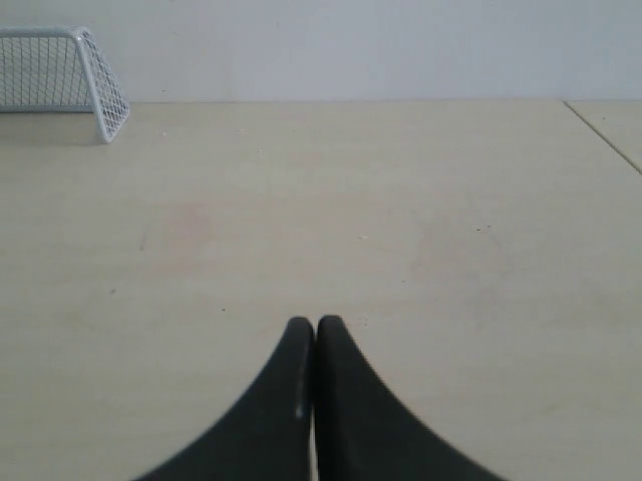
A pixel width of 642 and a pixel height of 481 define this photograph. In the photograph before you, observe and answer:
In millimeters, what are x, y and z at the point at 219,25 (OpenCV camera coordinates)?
(-127, -248, 630)

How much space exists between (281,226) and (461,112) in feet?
1.15

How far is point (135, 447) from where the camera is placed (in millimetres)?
282

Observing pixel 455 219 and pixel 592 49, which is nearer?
pixel 455 219

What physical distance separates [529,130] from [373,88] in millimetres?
210

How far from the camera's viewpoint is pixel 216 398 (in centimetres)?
30.9

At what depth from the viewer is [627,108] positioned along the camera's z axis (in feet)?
2.25

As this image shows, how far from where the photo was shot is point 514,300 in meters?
0.38

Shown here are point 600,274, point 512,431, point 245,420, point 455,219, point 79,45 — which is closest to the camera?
point 245,420

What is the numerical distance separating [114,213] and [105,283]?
0.10 meters

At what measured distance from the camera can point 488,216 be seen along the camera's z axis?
0.47m

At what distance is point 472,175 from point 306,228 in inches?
7.96

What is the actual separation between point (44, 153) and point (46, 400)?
35.2cm

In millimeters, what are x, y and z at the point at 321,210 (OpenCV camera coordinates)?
(2, -10, 478)

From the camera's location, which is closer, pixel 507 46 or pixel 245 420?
pixel 245 420

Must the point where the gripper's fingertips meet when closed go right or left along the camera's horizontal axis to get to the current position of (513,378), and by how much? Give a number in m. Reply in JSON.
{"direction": "right", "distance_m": 0.125}

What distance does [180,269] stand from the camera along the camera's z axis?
1.335ft

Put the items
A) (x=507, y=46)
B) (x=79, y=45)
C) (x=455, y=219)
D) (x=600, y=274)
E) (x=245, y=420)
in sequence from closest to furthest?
1. (x=245, y=420)
2. (x=600, y=274)
3. (x=455, y=219)
4. (x=79, y=45)
5. (x=507, y=46)

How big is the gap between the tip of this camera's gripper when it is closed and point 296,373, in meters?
0.03

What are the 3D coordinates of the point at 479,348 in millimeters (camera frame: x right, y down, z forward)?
(110, 87, 341)

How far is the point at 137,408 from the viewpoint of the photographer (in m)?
0.30

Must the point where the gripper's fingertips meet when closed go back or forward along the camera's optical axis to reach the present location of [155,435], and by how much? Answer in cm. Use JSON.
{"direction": "forward", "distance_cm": 16.8}

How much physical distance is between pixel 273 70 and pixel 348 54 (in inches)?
4.05

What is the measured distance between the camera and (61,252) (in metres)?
0.42

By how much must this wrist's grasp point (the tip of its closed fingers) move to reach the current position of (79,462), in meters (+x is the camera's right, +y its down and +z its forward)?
(-0.132, 0.101, 0.155)

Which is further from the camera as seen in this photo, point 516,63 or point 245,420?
point 516,63

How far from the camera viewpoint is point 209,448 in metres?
0.07
